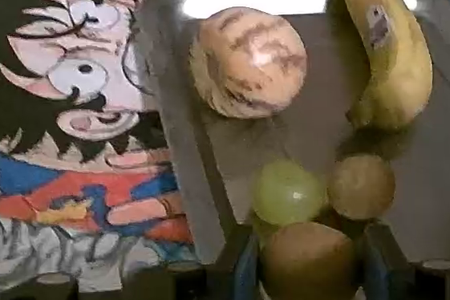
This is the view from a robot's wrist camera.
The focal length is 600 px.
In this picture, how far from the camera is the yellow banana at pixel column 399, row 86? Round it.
The camera is 28 centimetres from the yellow banana at pixel column 399, row 86.
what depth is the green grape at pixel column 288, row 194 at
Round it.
Close to 22 centimetres.
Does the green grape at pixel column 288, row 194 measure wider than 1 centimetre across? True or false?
True.
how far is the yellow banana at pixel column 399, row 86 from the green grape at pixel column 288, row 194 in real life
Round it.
About 9 centimetres, straight-line.
